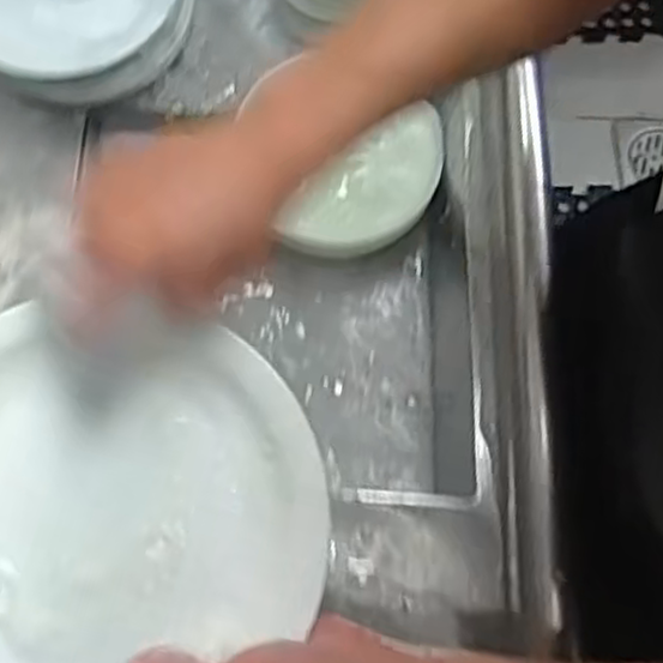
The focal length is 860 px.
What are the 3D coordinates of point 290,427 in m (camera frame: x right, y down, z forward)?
(-0.022, 0.046, 0.453)

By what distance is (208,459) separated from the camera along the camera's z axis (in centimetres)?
46.1

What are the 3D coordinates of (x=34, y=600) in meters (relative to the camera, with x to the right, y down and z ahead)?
(-0.152, 0.132, 0.456)

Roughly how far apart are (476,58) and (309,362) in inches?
18.33

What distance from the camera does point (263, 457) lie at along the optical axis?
459mm

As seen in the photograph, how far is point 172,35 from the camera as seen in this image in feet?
2.634

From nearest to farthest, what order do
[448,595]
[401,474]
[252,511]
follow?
[252,511] → [448,595] → [401,474]

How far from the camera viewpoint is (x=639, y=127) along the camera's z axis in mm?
1514

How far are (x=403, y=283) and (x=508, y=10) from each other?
45.6 cm

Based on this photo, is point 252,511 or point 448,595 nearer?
point 252,511

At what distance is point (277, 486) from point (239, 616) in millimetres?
65

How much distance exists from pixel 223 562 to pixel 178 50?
54.9 centimetres

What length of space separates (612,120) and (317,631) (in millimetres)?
1289

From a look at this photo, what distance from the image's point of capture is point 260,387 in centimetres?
45.2

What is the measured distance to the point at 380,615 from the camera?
58.0cm

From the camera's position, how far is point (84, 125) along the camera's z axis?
862mm

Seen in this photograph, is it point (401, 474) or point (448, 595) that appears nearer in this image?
point (448, 595)

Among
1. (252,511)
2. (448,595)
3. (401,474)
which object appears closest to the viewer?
(252,511)

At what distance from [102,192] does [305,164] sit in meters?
0.093

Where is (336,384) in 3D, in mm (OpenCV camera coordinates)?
(2, 43, 811)

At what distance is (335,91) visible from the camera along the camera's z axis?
36.6cm

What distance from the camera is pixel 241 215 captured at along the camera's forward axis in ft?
1.247
